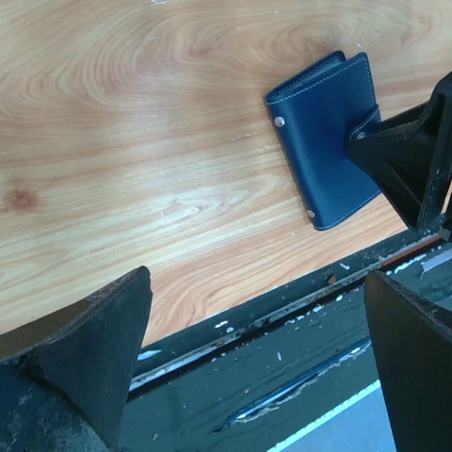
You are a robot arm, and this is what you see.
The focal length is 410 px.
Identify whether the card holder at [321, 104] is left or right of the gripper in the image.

right

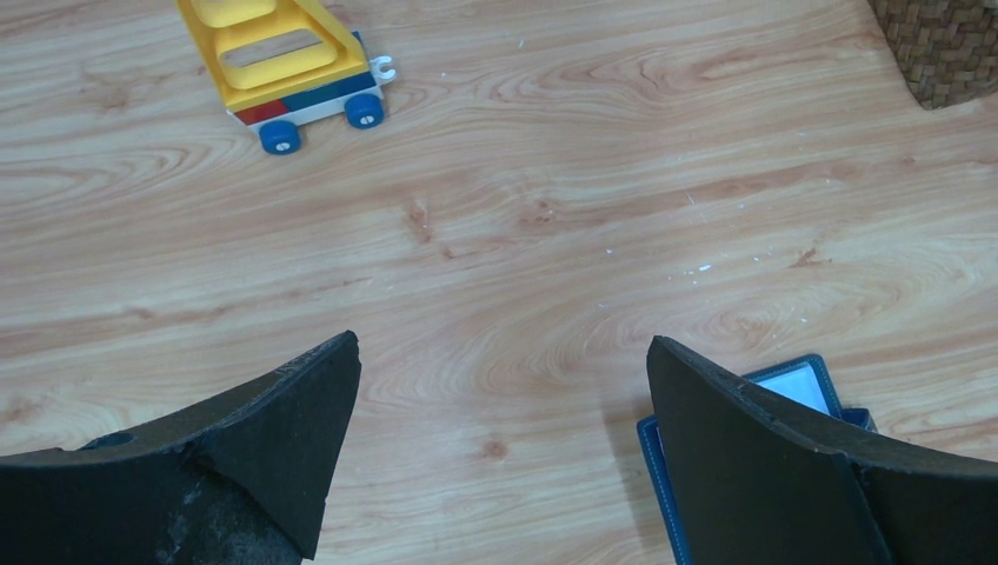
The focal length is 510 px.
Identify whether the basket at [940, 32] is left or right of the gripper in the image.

right

